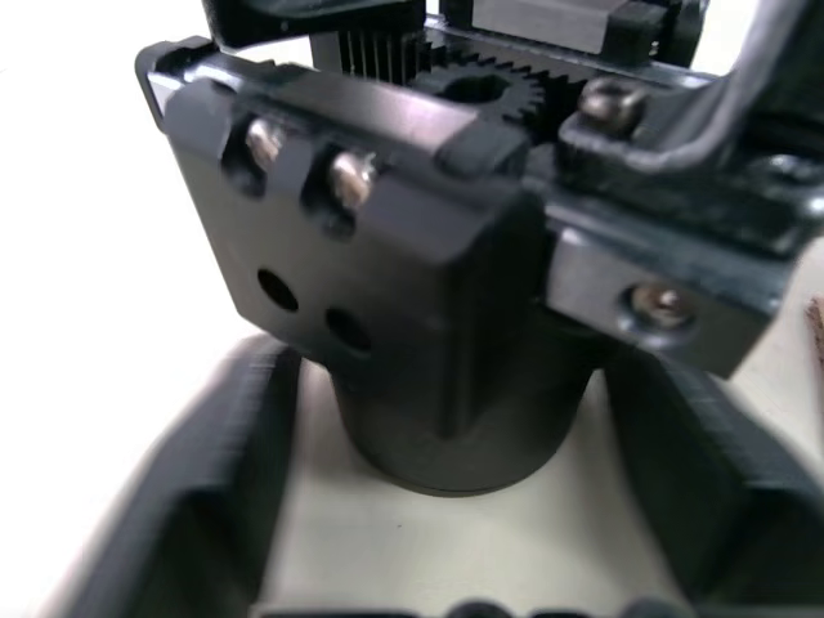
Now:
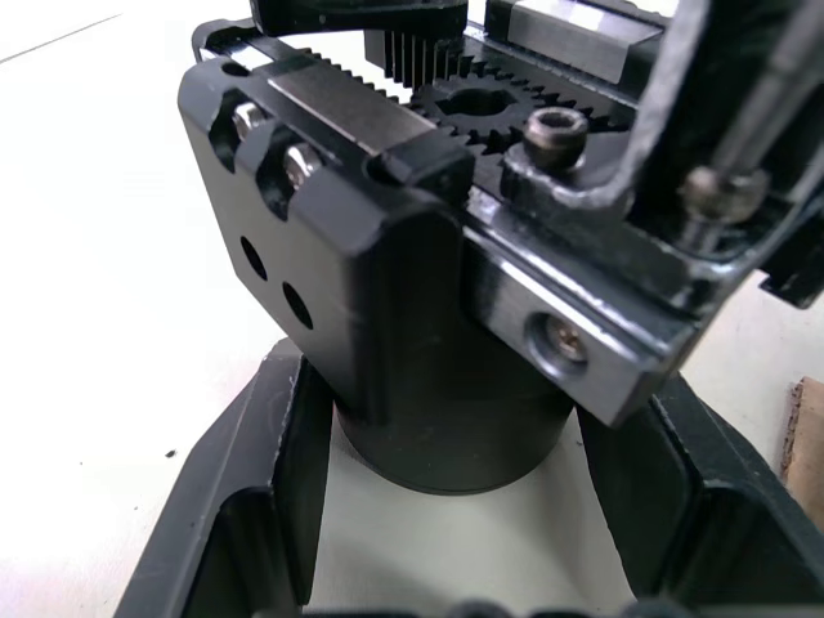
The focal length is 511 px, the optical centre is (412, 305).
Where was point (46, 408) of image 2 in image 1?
[45, 518]
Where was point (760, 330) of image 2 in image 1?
hidden
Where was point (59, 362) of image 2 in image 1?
[46, 460]
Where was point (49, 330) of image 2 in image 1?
[22, 425]
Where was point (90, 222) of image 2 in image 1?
[36, 293]
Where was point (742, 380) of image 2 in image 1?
hidden
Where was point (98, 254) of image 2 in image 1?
[57, 327]
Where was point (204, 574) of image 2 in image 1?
on the gripper
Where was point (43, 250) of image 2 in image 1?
out of view
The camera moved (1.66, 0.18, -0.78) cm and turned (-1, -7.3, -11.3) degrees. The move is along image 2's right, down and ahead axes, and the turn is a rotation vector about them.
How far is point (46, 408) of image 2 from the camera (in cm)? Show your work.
Match in image 1: (45, 518)
Lens distortion: small
Without the rotation = (45, 518) rotated by (1, 7.3, 11.3) degrees = (108, 428)
Parallax in x = 108 - 46 = 62 px
Pixels from centre = 108 - 412 = -304 px
Depth = (focal length * move right - pixels from centre * move ahead) / parallax = (511 * 1.66 - (-304) * (-0.78)) / 62 = (848.26 - 237.12) / 62 = 611.14 / 62 = 9.9 cm
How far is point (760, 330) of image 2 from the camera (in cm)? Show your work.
Match in image 1: hidden, so can't triangulate
Depth ~ 11.7 cm
